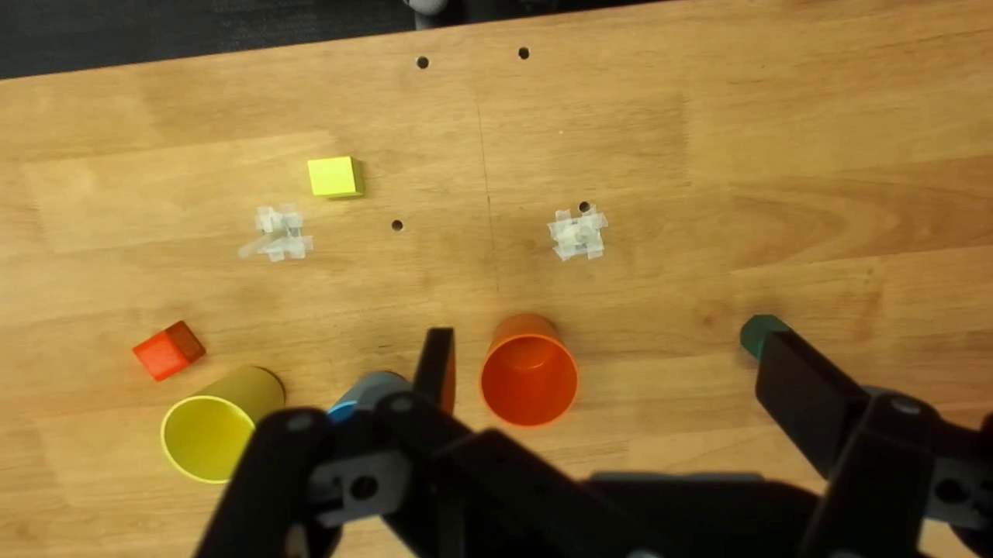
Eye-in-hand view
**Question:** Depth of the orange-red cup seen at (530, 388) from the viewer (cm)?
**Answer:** That's 49.4 cm.

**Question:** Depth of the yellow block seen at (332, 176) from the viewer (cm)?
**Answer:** That's 45.1 cm.

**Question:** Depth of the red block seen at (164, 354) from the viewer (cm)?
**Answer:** That's 49.0 cm.

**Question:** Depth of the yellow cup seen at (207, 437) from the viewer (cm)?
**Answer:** That's 49.3 cm.

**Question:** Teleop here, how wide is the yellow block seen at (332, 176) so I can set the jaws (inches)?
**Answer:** About 1.6 in, judging by the image.

